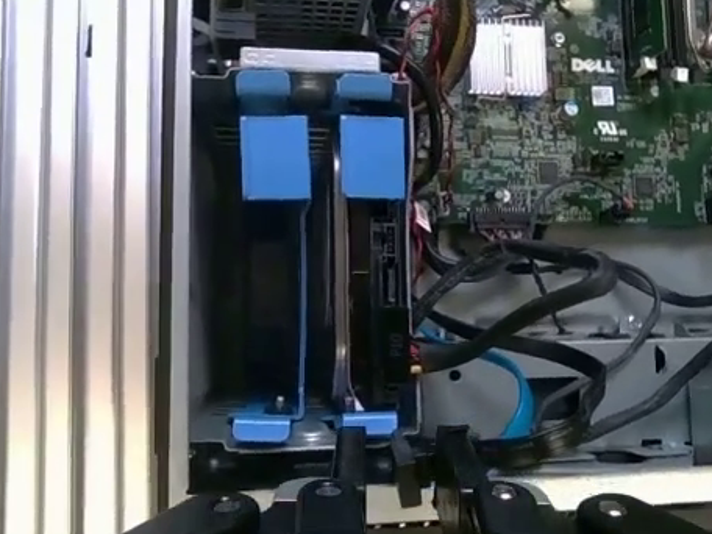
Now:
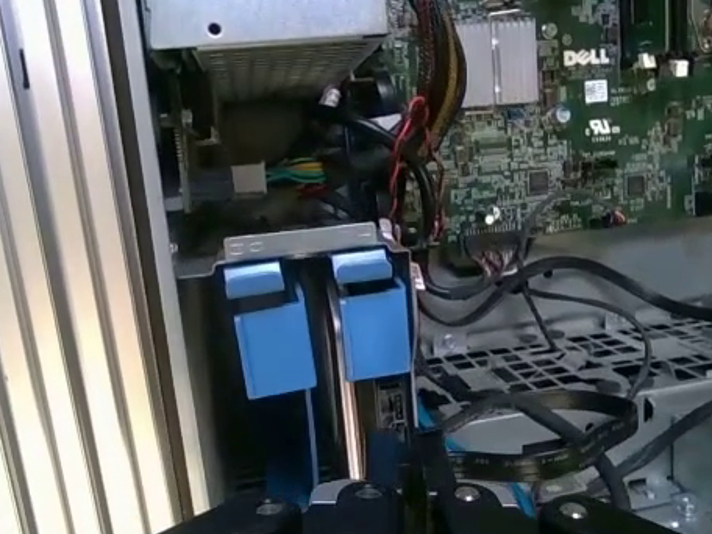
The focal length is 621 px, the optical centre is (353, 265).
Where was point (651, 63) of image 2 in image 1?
[653, 65]
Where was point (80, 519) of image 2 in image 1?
[57, 465]
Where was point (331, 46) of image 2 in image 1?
out of view
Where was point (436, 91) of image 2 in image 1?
[449, 31]
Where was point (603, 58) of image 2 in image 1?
[608, 68]
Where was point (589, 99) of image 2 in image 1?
[596, 102]
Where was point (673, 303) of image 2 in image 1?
[686, 298]
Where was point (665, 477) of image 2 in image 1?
[683, 441]
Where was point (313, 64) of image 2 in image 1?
out of view
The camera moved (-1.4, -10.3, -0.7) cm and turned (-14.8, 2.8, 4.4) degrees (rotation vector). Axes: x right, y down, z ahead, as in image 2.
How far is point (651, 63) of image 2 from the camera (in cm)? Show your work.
Same point in image 1: (653, 65)
Lens distortion: small
Corrected for the turn = (653, 65) rotated by (14.8, -2.8, -4.4) degrees = (629, -151)
Shift in y = -151 - 63 = -214 px
Pixels from centre = -151 - 265 = -416 px
Depth = (focal length * move down - pixels from centre * move ahead) / shift = (621 * (-10.3) - (-416) * (-0.7)) / (-214) = (-6396.3 - 291.2) / (-214) = -6687.5 / (-214) = 31.2 cm
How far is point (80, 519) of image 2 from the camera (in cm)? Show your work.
Same point in image 1: (57, 465)
Lens distortion: small
Corrected for the turn = (57, 465) rotated by (14.8, -2.8, -4.4) degrees = (45, 323)
Shift in y = 323 - 519 = -196 px
Pixels from centre = 323 - 265 = 58 px
Depth = (focal length * move down - pixels from centre * move ahead) / shift = (621 * (-10.3) - 58 * (-0.7)) / (-196) = (-6396.3 - (-40.6)) / (-196) = -6355.7 / (-196) = 32.4 cm
